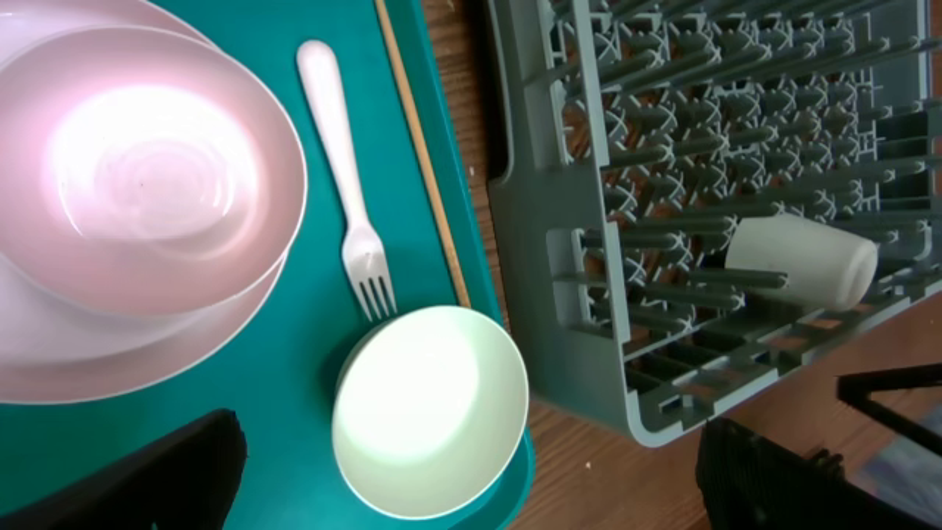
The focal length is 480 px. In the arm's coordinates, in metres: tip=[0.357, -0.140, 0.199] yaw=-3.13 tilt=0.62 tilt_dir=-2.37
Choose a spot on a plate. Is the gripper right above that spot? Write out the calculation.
Plate: at (89, 346)
Where the gripper would land: (309, 309)
Gap right in the image ≈ -0.104 m
Gap up in the image ≈ -0.012 m
Image right, in the arm's axes = (cos(yaw), sin(yaw)) = (cos(-3.13), sin(-3.13)) = (-1.000, -0.012)
Image up, in the arm's axes = (-sin(yaw), cos(yaw)) = (0.012, -1.000)
Move = gap right · image right + gap up · image up = -0.104 · (-1.000, -0.012) + (-0.012) · (0.012, -1.000) = (0.104, 0.013) m
New position = tip + move = (0.357, -0.140) + (0.104, 0.013) = (0.461, -0.127) m
Distance to move = √(0.104² + 0.013²) = 0.105 m
Lined up (within 0.02 m)? 0.105 ≥ 0.02, so no
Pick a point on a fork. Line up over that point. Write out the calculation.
Fork: at (342, 177)
Where the gripper would land: (309, 309)
Gap right in the image ≈ 0.017 m
Gap up in the image ≈ 0.077 m
Image right, in the arm's axes = (cos(yaw), sin(yaw)) = (cos(-3.13), sin(-3.13)) = (-1.000, -0.012)
Image up, in the arm's axes = (-sin(yaw), cos(yaw)) = (0.012, -1.000)
Move = gap right · image right + gap up · image up = 0.017 · (-1.000, -0.012) + 0.077 · (0.012, -1.000) = (-0.016, -0.077) m
New position = tip + move = (0.357, -0.140) + (-0.016, -0.077) = (0.341, -0.217) m
Distance to move = √((-0.016)² + (-0.077)²) = 0.079 m
Lined up already (within 0.02 m)? 0.079 ≥ 0.02, so no
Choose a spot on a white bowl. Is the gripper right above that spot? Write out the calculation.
White bowl: at (140, 170)
Where the gripper would land: (309, 309)
Gap right in the image ≈ -0.081 m
Gap up in the image ≈ 0.075 m
Image right, in the arm's axes = (cos(yaw), sin(yaw)) = (cos(-3.13), sin(-3.13)) = (-1.000, -0.012)
Image up, in the arm's axes = (-sin(yaw), cos(yaw)) = (0.012, -1.000)
Move = gap right · image right + gap up · image up = -0.081 · (-1.000, -0.012) + 0.075 · (0.012, -1.000) = (0.082, -0.074) m
New position = tip + move = (0.357, -0.140) + (0.082, -0.074) = (0.439, -0.214) m
Distance to move = √(0.082² + (-0.074)²) = 0.110 m
Lined up (within 0.02 m)? 0.110 ≥ 0.02, so no
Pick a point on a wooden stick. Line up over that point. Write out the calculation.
Wooden stick: at (420, 147)
Where the gripper would land: (309, 309)
Gap right in the image ≈ 0.066 m
Gap up in the image ≈ 0.099 m
Image right, in the arm's axes = (cos(yaw), sin(yaw)) = (cos(-3.13), sin(-3.13)) = (-1.000, -0.012)
Image up, in the arm's axes = (-sin(yaw), cos(yaw)) = (0.012, -1.000)
Move = gap right · image right + gap up · image up = 0.066 · (-1.000, -0.012) + 0.099 · (0.012, -1.000) = (-0.065, -0.100) m
New position = tip + move = (0.357, -0.140) + (-0.065, -0.100) = (0.292, -0.240) m
Distance to move = √((-0.065)² + (-0.100)²) = 0.119 m
Lined up already (within 0.02 m)? 0.119 ≥ 0.02, so no
